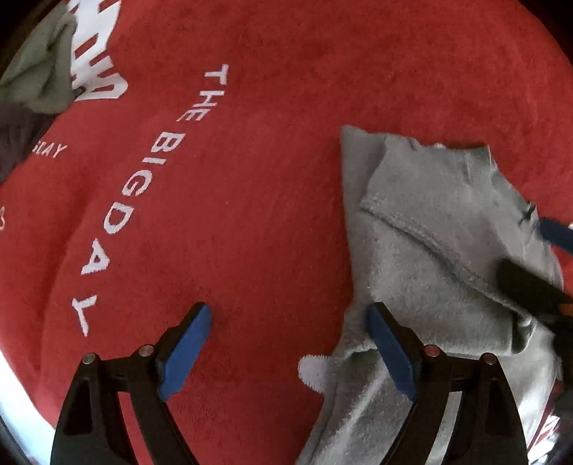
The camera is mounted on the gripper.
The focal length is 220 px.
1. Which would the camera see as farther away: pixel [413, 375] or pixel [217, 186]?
Pixel [217, 186].
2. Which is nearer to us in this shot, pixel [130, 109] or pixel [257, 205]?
Pixel [257, 205].
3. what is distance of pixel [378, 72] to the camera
16 centimetres.
